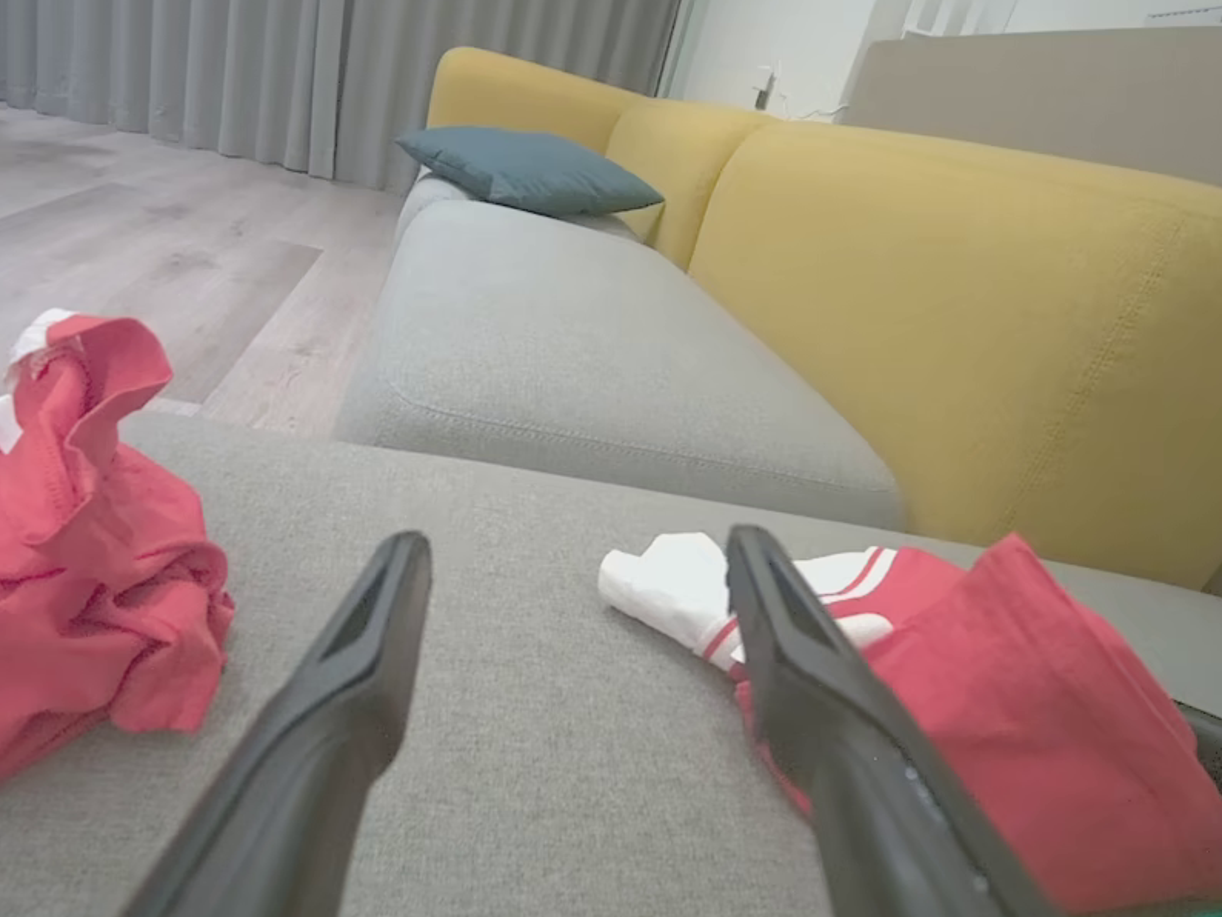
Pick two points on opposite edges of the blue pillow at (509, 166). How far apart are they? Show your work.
True size ≈ 63.5 cm
Endpoints: (401, 145), (662, 197)
Apparent size = √((662 - 401)² + (197 - 145)²) = 266 px
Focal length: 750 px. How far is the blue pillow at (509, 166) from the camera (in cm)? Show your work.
Depth = focal length · true size / apparent size = 750 · 63.5 / 266 = 179.0 cm
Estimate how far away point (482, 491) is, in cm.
43.8
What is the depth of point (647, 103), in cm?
242.6
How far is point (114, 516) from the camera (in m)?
0.211
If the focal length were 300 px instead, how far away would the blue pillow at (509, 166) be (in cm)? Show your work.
Depth = focal length · true size / apparent size = 300 · 63.5 / 266 = 71.6 cm
